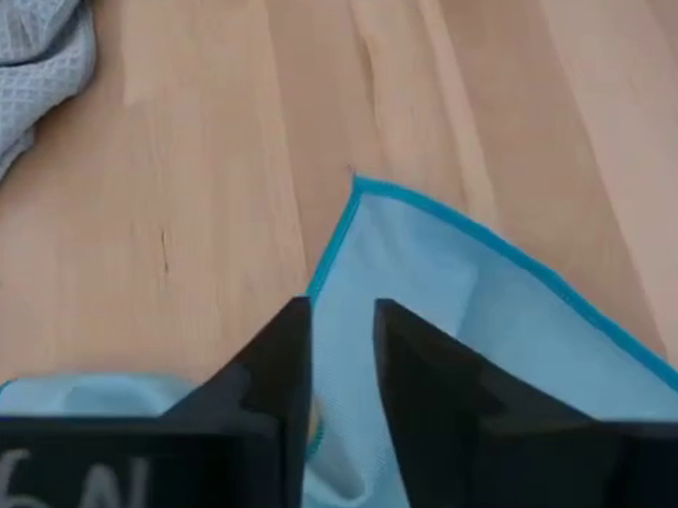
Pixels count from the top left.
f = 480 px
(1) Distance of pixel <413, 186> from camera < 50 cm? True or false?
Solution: True.
